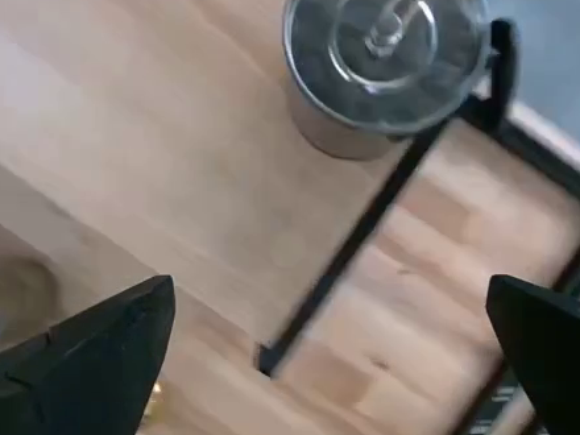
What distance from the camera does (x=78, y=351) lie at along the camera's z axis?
0.068m

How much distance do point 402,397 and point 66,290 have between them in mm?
331

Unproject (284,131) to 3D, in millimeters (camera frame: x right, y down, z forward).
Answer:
(-3, -50, 248)

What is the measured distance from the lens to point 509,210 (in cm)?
39.9

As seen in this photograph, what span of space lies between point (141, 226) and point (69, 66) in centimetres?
10.0

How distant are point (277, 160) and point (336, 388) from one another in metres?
0.253

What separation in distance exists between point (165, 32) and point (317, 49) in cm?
12.6

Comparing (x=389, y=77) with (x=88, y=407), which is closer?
(x=88, y=407)

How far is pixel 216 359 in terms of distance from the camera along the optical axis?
15.73 inches

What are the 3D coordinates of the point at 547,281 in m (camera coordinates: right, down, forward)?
(0.248, 0.062, 0.402)

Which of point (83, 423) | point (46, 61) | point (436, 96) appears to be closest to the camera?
point (83, 423)

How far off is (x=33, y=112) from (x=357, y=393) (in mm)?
347

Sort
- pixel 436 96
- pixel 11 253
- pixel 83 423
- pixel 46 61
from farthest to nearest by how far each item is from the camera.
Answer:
pixel 11 253, pixel 46 61, pixel 436 96, pixel 83 423

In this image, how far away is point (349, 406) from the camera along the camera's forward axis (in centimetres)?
40.3

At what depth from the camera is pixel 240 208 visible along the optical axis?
0.249 meters

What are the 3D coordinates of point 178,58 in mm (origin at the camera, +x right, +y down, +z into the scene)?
(-64, -91, 247)

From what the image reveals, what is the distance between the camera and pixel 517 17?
4.049 ft

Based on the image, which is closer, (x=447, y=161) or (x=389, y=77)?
(x=389, y=77)

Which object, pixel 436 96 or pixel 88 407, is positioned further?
pixel 436 96

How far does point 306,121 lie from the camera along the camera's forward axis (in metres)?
0.220

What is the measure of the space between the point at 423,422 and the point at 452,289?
131 mm

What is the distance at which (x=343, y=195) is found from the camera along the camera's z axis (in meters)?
0.249

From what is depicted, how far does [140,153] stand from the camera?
0.248 meters
